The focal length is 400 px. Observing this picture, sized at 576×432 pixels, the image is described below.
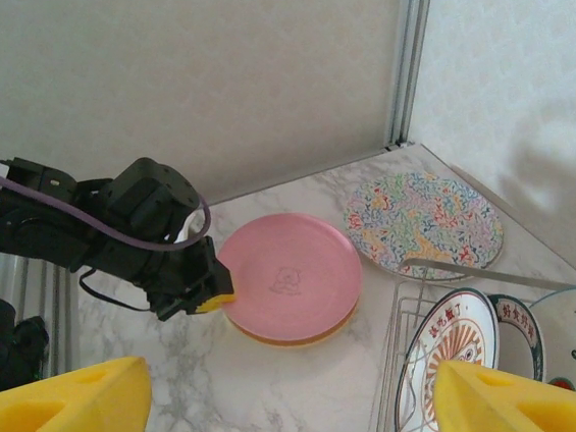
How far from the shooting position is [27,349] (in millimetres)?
516

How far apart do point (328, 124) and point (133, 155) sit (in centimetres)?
39.1

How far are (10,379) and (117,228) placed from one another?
0.855ft

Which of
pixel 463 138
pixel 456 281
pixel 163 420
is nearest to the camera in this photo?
pixel 163 420

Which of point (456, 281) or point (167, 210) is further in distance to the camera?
point (456, 281)

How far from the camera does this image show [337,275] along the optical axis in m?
0.564

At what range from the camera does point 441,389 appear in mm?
88

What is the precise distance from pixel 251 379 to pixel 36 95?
1.667 feet

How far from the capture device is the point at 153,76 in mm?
640

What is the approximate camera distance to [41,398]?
7.1cm

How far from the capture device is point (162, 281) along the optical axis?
1.410 feet

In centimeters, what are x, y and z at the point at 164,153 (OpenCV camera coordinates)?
(-22.4, -11.3, 73.0)

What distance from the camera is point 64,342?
552 mm

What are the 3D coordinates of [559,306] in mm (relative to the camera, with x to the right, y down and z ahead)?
(273, 91, 398)

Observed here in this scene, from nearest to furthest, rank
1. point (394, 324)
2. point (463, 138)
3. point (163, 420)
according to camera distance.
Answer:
1. point (163, 420)
2. point (394, 324)
3. point (463, 138)

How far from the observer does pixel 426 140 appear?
840 millimetres

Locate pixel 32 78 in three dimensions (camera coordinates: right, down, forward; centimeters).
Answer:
(-36.5, -19.6, 57.3)

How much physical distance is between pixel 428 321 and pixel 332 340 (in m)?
0.132

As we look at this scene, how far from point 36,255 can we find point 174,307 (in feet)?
0.526

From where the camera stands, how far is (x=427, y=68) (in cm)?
77.4

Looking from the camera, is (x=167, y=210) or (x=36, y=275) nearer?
(x=167, y=210)

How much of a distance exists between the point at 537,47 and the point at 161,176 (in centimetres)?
52.5
